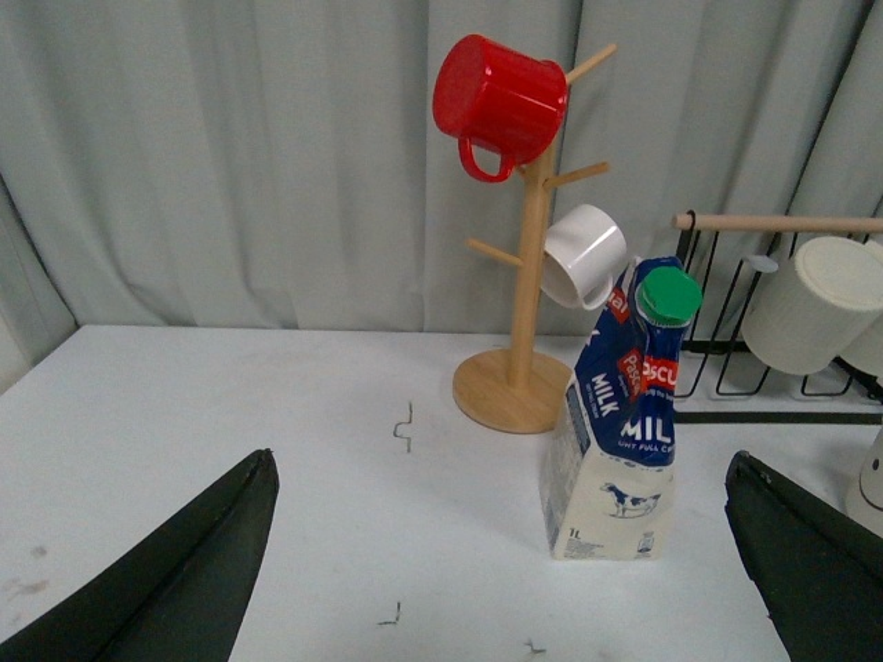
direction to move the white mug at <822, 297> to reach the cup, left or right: left
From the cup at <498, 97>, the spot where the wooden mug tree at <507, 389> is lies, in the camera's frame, 2.6cm to the right, 20.2cm down and 17.5cm forward.
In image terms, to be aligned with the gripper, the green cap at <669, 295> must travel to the left.
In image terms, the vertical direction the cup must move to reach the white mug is down.
